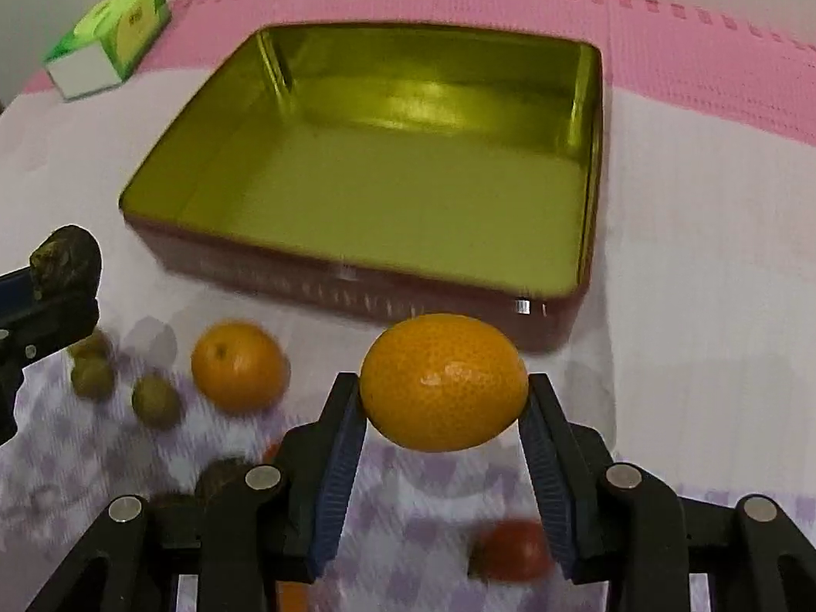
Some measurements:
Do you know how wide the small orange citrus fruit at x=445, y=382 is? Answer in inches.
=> 1.6 inches
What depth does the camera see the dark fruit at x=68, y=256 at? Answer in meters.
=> 0.141 meters
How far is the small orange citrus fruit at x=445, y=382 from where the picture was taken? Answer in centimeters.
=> 10.2 centimeters
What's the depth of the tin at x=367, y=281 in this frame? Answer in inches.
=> 7.2 inches
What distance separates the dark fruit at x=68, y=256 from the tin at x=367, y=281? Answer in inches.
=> 4.8 inches
